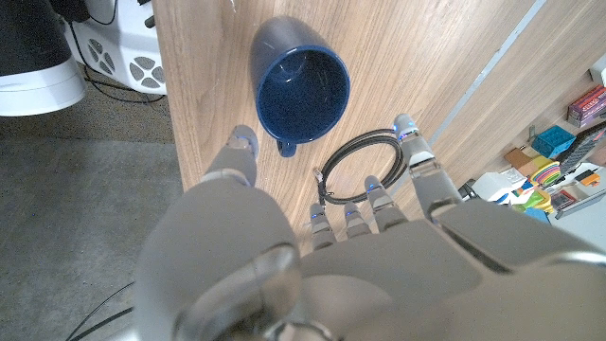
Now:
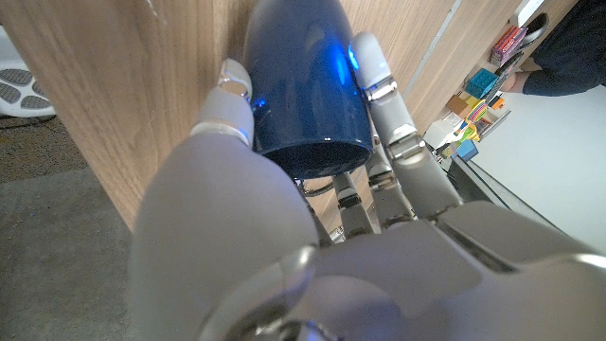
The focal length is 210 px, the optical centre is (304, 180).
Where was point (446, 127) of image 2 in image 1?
[502, 181]
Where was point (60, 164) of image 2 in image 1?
[150, 136]
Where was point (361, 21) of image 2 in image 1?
[396, 43]
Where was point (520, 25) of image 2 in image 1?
[605, 84]
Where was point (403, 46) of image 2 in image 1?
[442, 75]
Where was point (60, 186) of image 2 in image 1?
[145, 152]
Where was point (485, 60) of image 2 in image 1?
[559, 116]
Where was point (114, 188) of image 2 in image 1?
[179, 130]
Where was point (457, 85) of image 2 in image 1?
[514, 134]
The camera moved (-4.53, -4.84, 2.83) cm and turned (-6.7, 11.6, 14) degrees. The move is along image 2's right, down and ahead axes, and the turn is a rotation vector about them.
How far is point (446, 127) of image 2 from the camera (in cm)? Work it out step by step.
Same point in image 1: (502, 181)
Lens distortion: small
Corrected for the turn = (502, 181) rotated by (6.7, -11.6, -14) degrees = (429, 121)
Disparity in x = 429 − 446 = -17 px
Pixels from centre = 429 − 304 = 125 px
Depth = (focal length × move right − pixels from centre × move ahead) ÷ disparity = (210 × (-4.53) − 125 × 2.83) ÷ (-17) = (-951.3 − 353.75) ÷ (-17) = -1305.05 ÷ (-17) = 76.8 cm
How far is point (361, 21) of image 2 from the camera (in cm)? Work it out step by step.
Same point in image 1: (396, 43)
Lens distortion: small, but non-square pixels can throw off triangulation
Depth by eye ≈ 23.6 cm
